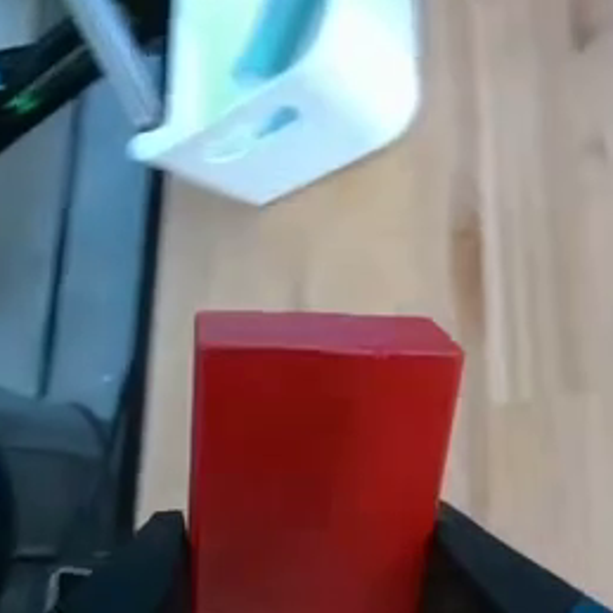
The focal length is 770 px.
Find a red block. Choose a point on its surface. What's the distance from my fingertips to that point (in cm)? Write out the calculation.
Where the fingertips would meet: at (295, 541), depth ≈ 10.9 cm
Red block: at (325, 386), depth ≈ 8.4 cm
Forward = object depth - fingertip depth = 8.4 - 10.9 = -2.5 cm
Right of the fingertips ≈ 0.1 cm
Down from the fingertips ≈ -2.1 cm
Distance = sqrt(forward^2 + right^2 + down^2) = sqrt((-2.5)^2 + 0.1^2 + (-2.1)^2) = 3.3 cm
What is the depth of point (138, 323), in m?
0.513
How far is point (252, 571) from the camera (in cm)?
9.3
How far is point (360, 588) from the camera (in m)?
0.093
